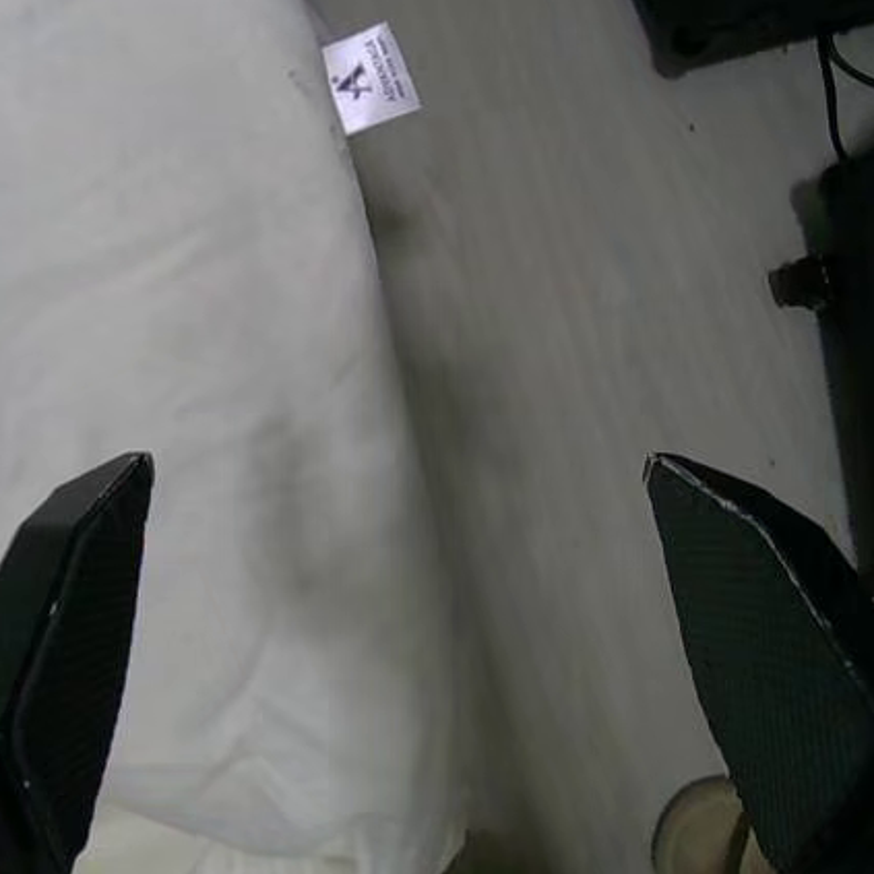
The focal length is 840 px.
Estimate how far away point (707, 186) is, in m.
0.84
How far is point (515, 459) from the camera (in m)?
0.74
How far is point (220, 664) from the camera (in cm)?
24.5
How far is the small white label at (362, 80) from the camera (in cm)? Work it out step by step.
Actual size ≈ 2.6 cm
Endpoints: (333, 92), (404, 64)
Size in pixels = √((404 − 333)² + (92 − 64)²) = 76 px
Distance from the camera = focal length × actual size ÷ size in pixels = 840 × 2.6 ÷ 76 = 28.7 cm
